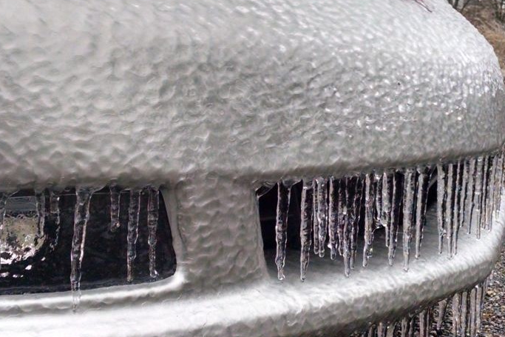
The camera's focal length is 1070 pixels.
distance from camera to the car grille at [377, 215] (feet) = 4.4
